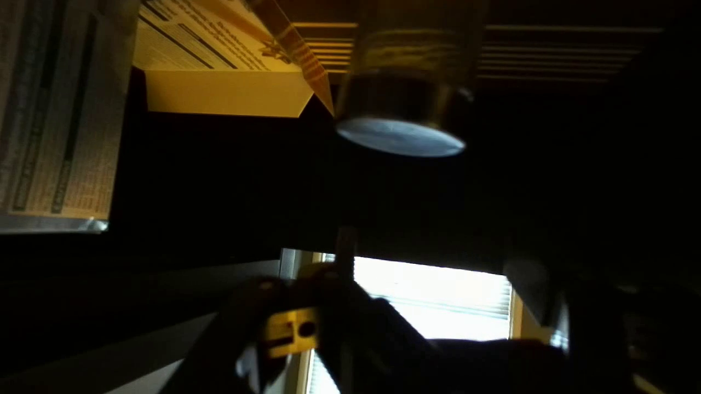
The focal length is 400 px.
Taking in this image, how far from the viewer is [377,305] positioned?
0.10m

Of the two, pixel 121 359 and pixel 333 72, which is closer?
pixel 121 359

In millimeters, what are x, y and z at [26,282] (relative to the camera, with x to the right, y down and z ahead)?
(-104, 27, 127)

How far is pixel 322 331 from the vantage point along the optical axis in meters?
0.10

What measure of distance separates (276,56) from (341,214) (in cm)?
11.9

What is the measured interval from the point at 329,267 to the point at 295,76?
207 millimetres

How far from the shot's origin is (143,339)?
0.16 meters

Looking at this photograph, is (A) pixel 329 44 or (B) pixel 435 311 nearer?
(A) pixel 329 44

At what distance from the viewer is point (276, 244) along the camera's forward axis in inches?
12.02

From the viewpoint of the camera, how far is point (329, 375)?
101 mm

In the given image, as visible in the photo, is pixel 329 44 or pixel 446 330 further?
pixel 446 330

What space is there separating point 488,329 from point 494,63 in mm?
1450

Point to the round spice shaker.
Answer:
(408,87)

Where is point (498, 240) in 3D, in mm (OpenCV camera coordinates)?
(99, 29, 278)

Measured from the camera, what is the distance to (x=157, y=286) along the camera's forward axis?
0.18m

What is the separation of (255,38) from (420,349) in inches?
8.56

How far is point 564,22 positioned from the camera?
0.644 ft

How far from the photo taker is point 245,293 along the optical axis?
11.3 centimetres

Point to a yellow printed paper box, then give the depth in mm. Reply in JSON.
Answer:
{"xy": [222, 91], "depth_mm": 305}
